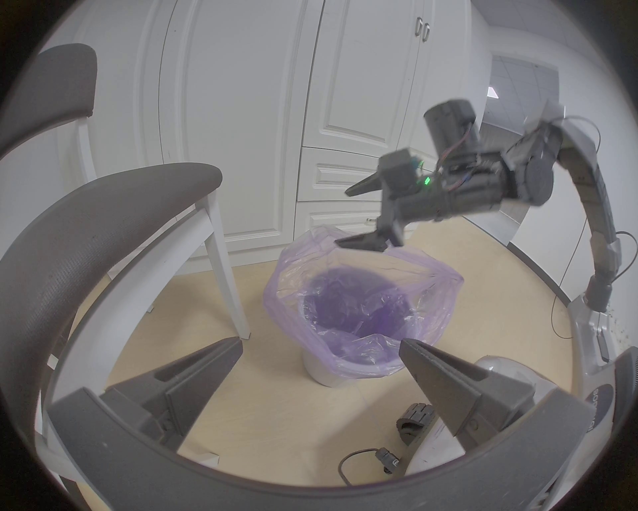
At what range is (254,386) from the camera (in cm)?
34.4

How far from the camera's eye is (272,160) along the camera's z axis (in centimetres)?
46.6

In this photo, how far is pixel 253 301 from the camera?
1.794ft

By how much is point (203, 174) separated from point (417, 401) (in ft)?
2.150

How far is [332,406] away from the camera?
0.333 meters

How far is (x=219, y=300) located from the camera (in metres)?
0.524

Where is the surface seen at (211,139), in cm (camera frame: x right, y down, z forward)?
(-28.5, -31.1, 35.7)

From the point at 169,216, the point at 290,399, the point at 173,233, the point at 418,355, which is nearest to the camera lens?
the point at 418,355

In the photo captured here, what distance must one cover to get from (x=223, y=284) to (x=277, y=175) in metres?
0.370

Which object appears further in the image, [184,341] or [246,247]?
[246,247]

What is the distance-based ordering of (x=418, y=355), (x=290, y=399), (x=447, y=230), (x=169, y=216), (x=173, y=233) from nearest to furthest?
(x=418, y=355), (x=169, y=216), (x=173, y=233), (x=290, y=399), (x=447, y=230)

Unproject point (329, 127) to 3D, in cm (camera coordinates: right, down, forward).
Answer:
(3.6, -40.3, 46.2)

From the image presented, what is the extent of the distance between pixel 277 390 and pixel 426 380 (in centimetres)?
42.1

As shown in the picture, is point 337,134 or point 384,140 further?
point 384,140

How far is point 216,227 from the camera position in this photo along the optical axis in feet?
0.760

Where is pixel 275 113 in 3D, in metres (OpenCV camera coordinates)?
(-0.118, -0.391, 0.381)

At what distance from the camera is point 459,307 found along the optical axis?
632 millimetres

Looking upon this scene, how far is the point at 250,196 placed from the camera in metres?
0.506

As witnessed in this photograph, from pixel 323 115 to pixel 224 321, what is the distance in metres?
0.692

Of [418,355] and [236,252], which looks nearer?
[418,355]

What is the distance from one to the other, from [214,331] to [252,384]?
19.3 centimetres

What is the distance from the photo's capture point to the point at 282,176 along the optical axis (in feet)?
1.671

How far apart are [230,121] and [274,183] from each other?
0.226m
